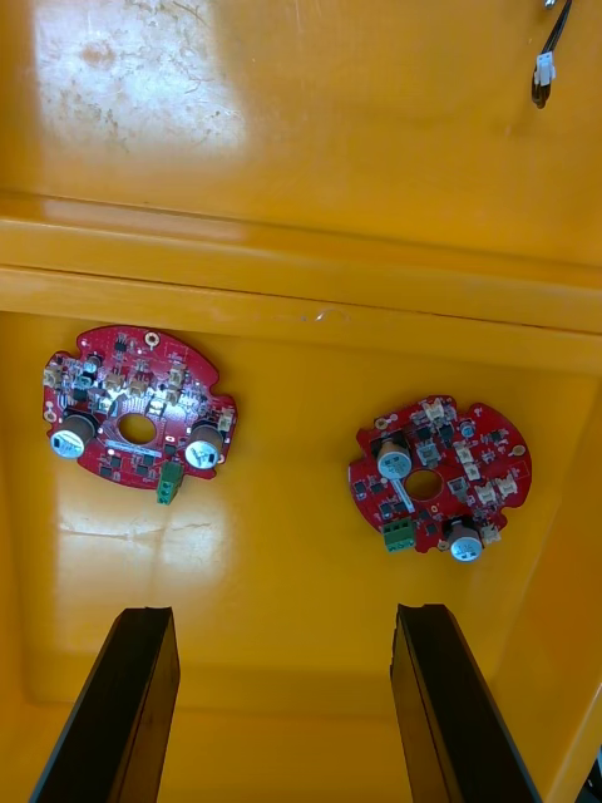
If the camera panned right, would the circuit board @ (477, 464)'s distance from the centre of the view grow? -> no
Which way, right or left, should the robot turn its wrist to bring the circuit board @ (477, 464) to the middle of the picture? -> right
